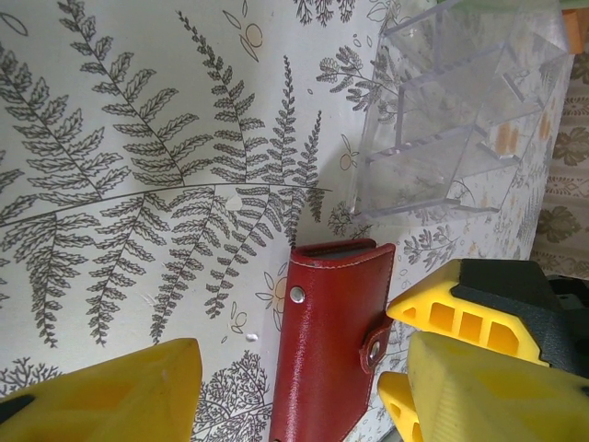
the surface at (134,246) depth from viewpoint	4.2 inches.
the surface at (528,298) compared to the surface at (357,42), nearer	The surface at (528,298).
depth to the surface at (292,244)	6.2 inches.
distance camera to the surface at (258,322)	5.9 inches.
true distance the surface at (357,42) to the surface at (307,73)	1.5 inches.
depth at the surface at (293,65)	5.4 inches.
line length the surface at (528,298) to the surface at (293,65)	4.8 inches.
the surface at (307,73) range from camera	5.7 inches.
